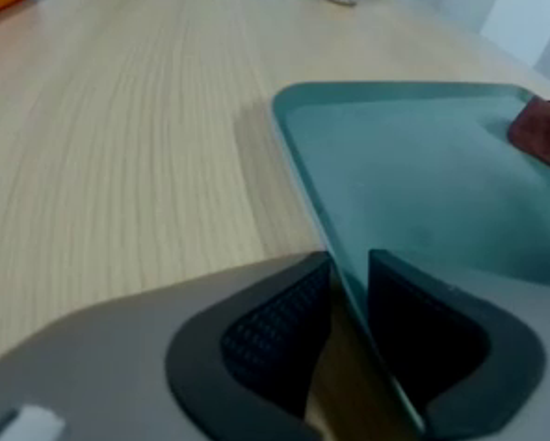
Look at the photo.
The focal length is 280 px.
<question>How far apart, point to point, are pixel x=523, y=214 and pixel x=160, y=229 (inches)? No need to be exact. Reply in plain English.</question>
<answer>The direct distance between pixel x=523, y=214 and pixel x=160, y=229 works out to 8 in.</answer>
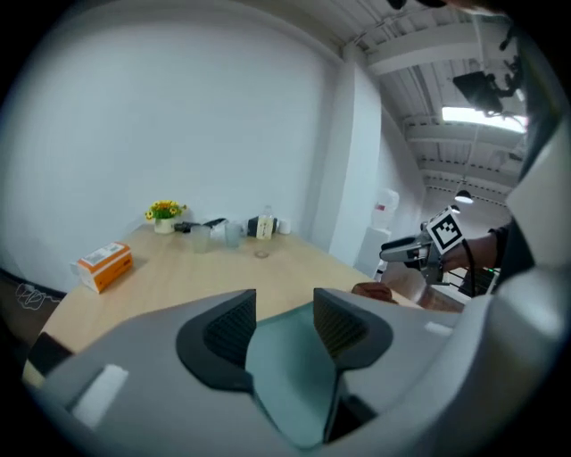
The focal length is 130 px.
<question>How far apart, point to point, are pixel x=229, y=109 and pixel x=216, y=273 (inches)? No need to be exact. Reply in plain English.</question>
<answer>The direct distance between pixel x=229, y=109 and pixel x=216, y=273 works out to 37 in.</answer>
